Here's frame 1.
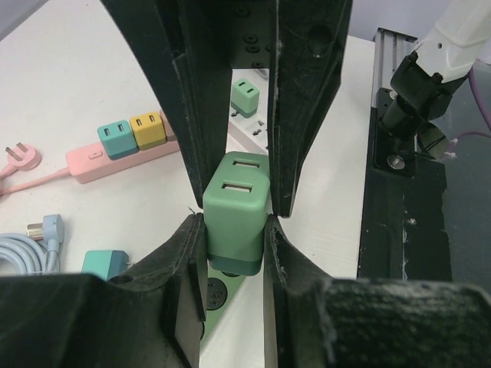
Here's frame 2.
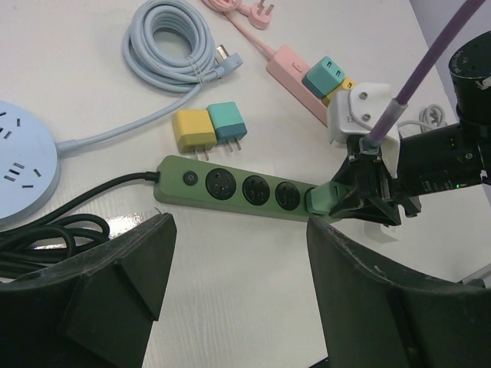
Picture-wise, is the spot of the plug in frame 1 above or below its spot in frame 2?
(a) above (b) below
(a) above
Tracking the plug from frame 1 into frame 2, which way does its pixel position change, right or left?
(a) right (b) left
(a) right
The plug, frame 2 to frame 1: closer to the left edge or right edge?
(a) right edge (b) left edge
(b) left edge
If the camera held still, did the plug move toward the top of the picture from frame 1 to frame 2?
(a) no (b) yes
(a) no
